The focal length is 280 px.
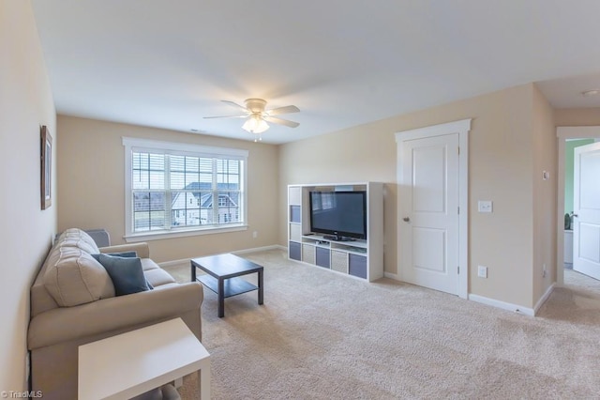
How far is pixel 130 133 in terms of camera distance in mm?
4531

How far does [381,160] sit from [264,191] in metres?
2.83

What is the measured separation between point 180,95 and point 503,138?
3657 mm

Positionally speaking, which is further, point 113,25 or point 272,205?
point 272,205

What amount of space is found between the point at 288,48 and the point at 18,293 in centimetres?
224

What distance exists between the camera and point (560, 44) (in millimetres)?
2141

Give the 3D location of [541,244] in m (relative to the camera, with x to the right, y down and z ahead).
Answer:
(2.78, 0.51, 3.21)

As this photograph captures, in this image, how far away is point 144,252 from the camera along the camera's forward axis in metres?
3.58

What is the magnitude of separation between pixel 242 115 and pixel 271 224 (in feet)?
9.93

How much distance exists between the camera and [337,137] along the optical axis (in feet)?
16.4

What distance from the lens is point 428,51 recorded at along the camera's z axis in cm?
224

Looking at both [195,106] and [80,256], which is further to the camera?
[195,106]

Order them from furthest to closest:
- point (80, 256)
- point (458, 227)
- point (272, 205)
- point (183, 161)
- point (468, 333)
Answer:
point (272, 205) → point (183, 161) → point (458, 227) → point (468, 333) → point (80, 256)

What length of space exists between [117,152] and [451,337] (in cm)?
506

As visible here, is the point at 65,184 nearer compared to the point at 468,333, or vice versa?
the point at 468,333

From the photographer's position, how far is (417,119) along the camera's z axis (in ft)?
12.6

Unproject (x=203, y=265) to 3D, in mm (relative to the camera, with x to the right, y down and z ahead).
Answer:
(-1156, 784, 3354)

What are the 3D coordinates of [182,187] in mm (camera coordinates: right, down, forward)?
(-2155, -232, 5105)

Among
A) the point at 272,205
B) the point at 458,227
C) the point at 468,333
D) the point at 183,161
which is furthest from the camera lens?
the point at 272,205

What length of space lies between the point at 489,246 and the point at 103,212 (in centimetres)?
533

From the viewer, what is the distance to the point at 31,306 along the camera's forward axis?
5.11 ft

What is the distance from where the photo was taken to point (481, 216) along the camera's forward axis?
3.24 meters

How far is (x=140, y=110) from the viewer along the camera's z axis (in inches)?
149
